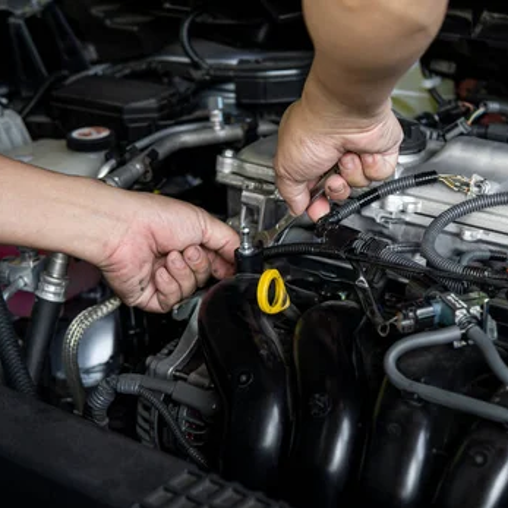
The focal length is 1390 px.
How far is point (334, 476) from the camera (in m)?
1.01
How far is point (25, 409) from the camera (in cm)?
103.2
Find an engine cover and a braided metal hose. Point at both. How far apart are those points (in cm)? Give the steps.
Engine cover: pixel (485, 224), depth ≈ 112.4 cm
Braided metal hose: pixel (75, 346), depth ≈ 119.3 cm
Offset across the image ≈ 35.9 cm
Depth offset = 119.3 − 112.4 = 6.9 cm
Distance = √(offset across the image² + depth offset²) = √(35.9² + 6.9²) = 36.6 cm
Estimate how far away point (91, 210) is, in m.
1.15
